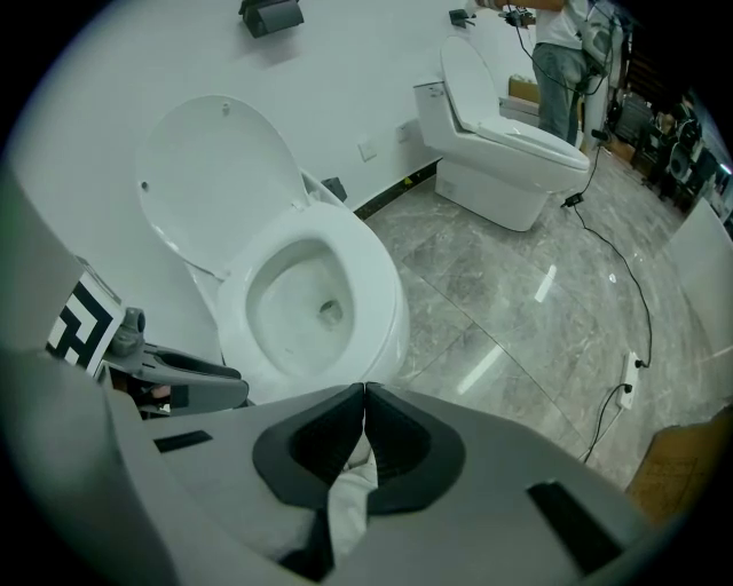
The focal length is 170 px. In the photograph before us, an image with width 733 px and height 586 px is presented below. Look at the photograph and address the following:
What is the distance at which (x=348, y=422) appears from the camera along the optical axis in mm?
89

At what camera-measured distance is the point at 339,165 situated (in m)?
0.680

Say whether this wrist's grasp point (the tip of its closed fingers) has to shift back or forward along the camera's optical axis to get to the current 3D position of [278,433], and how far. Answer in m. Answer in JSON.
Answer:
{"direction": "back", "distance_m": 0.058}

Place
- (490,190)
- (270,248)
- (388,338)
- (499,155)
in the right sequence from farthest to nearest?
1. (490,190)
2. (499,155)
3. (270,248)
4. (388,338)

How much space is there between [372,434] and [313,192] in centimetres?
47.0

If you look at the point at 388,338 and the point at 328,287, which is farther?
the point at 328,287

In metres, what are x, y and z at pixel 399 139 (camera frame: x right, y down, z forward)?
(0.169, -0.829, 0.722)

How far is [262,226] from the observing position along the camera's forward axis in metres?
0.377

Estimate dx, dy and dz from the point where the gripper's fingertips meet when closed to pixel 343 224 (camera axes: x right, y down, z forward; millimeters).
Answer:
(-39, -189, 209)

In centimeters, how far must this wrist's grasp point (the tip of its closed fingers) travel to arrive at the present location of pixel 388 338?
10.7

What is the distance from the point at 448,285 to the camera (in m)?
0.640

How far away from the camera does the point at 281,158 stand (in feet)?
1.022

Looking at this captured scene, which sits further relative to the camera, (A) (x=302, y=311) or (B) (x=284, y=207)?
(A) (x=302, y=311)

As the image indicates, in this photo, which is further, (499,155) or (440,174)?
(440,174)

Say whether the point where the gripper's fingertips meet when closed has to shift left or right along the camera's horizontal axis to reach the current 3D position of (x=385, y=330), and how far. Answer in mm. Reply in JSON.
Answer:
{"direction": "right", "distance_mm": 29}

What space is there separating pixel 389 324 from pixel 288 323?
342mm

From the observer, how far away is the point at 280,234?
0.366 m

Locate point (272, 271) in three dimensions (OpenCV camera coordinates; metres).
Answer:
(-0.240, -0.061, 0.403)

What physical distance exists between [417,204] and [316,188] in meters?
0.725

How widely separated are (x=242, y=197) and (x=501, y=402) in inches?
35.97

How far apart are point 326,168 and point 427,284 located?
67.2 cm

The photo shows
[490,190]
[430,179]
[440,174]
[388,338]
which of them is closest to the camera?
[388,338]

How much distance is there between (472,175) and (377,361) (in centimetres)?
90.4

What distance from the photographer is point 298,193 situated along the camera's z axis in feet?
1.235

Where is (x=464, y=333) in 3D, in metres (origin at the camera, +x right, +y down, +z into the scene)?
(0.335, 0.131, 0.545)

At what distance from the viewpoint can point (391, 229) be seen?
871mm

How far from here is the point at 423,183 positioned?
99.1 centimetres
